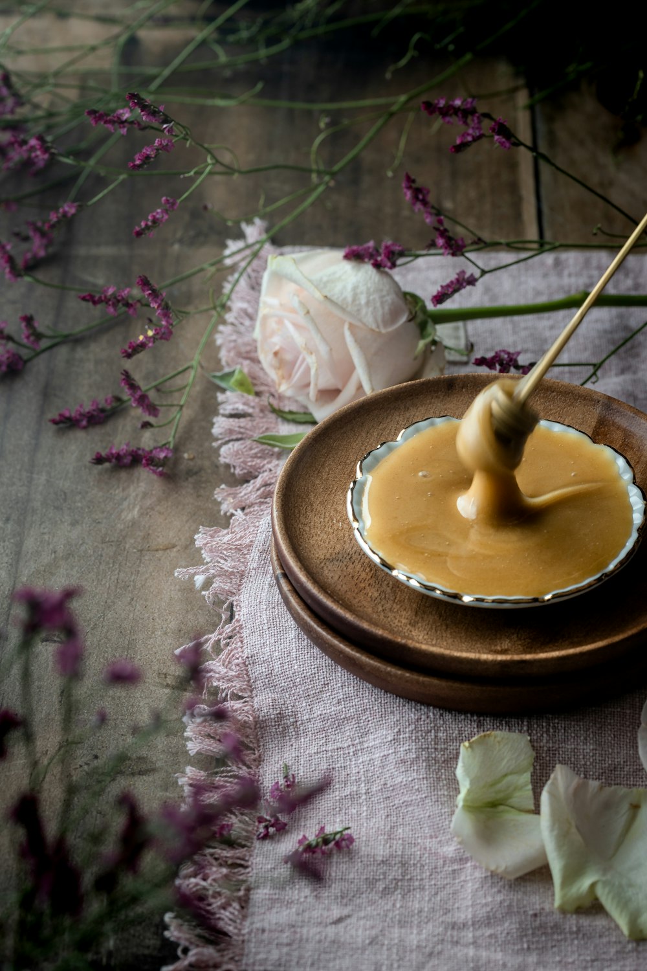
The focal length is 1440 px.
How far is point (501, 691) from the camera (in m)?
0.451
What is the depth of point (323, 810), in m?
0.455
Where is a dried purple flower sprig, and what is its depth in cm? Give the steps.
Location: (468, 122)
Edges: (423, 101), (518, 143)
Size in the image = √((518 − 423)² + (143 − 101)²) = 104 px
True size ≈ 3.9 cm
Distance from the camera = focal length × true size ÷ size in the image = 1440 × 3.9 ÷ 104 = 54.0 cm
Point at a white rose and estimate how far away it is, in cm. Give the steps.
Location: (336, 331)
Edges: (262, 292), (440, 372)
Size in the image = √((440 − 262)² + (372 − 292)²) = 195 px
True size ≈ 7.6 cm
Distance from the camera = focal length × true size ÷ size in the image = 1440 × 7.6 ÷ 195 = 56.1 cm
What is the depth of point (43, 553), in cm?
54.5
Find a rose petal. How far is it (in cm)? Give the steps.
Location: (497, 805)
Edges: (488, 733), (507, 877)
Size in the image = √((507 − 488)² + (877 − 733)²) = 145 px
True size ≈ 4.4 cm
Distance from the camera = focal length × true size ÷ size in the image = 1440 × 4.4 ÷ 145 = 43.7 cm
